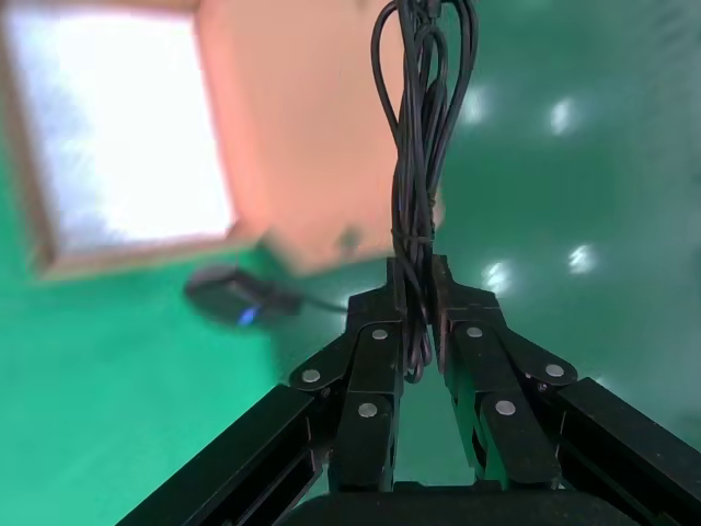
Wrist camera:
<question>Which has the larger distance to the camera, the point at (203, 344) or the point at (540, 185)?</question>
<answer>the point at (540, 185)</answer>
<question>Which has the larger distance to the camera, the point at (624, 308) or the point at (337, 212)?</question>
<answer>the point at (624, 308)</answer>
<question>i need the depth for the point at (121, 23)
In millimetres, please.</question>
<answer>Somewhere near 483 mm.</answer>
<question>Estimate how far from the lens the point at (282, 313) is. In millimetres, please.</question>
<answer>I'd say 557 mm.</answer>
